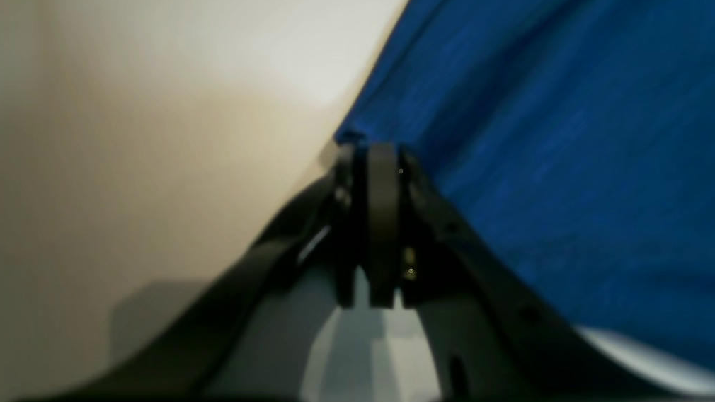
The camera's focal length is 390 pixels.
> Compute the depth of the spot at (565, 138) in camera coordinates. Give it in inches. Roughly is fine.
6in.
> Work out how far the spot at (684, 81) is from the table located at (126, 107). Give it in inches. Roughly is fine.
9in.
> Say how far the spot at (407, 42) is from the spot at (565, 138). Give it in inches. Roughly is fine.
3in.
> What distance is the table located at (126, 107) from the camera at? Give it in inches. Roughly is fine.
6in.
